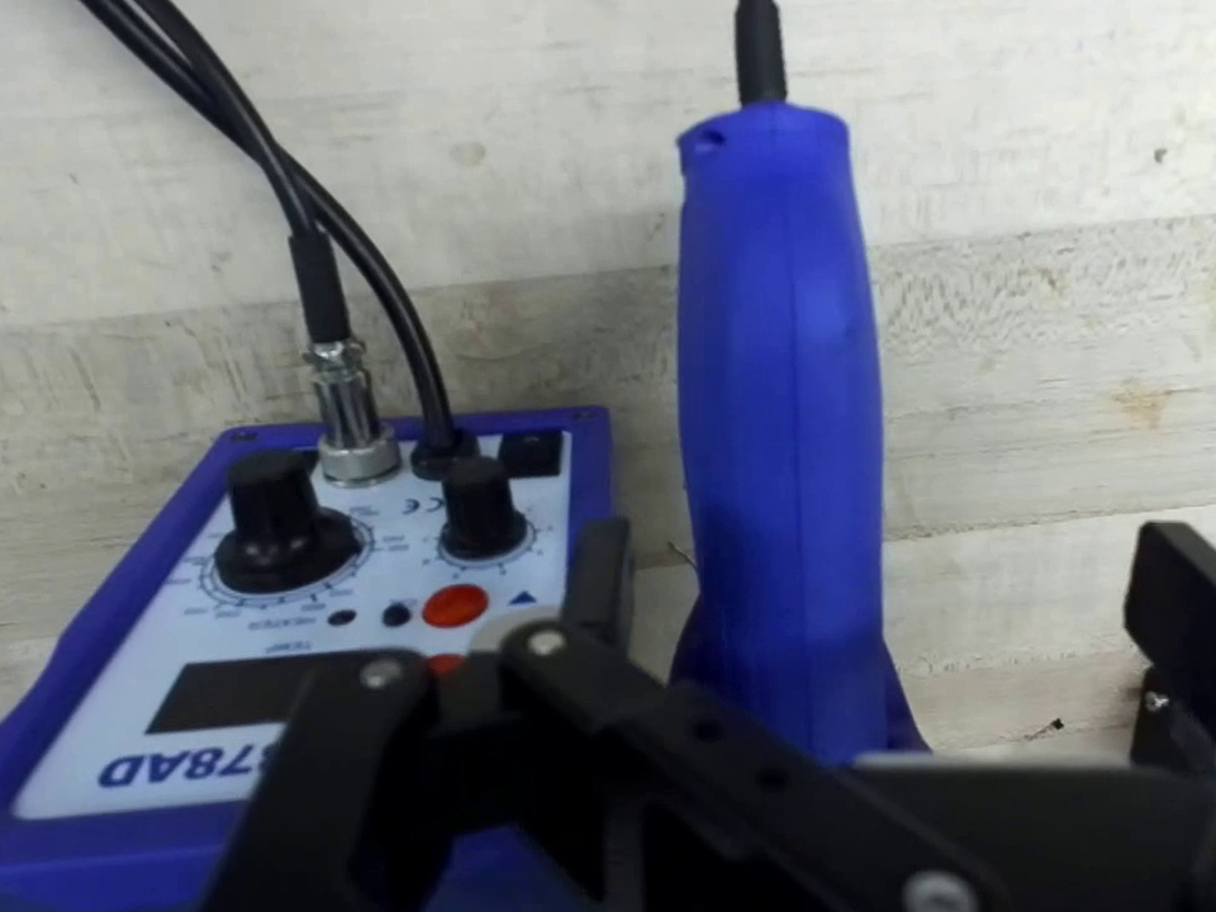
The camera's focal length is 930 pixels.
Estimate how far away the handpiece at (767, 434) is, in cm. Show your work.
Actual size ≈ 3.7 cm
Endpoints: (681, 444), (882, 421)
Apparent size = √((882 − 681)² + (444 − 421)²) = 202 px
Distance = focal length × actual size ÷ apparent size = 930 × 3.7 ÷ 202 = 17.0 cm
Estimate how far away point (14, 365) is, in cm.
23.4
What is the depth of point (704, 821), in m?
0.08
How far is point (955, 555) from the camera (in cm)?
29.3
